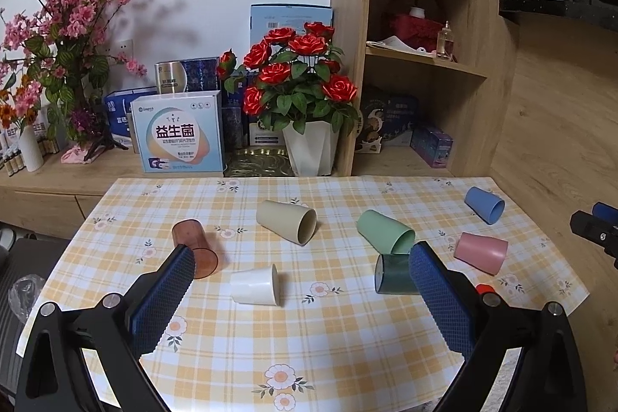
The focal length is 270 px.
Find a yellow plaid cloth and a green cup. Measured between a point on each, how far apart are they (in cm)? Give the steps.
Yellow plaid cloth: at (344, 353), depth: about 30.1 cm
Green cup: at (387, 235), depth: about 44.8 cm
Difference in the image plane: about 16.8 cm
Depth difference = 44.8 - 30.1 = 14.7 cm
Straight-line distance = sqrt(difference in the image plane^2 + depth difference^2) = sqrt(16.8^2 + 14.7^2) = 22.3 cm
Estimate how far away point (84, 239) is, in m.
0.432
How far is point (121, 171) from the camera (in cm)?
76.1
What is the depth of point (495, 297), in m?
0.063
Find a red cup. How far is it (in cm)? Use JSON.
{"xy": [188, 232], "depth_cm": 41.8}
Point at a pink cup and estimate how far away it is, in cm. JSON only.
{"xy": [486, 252], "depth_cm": 40.0}
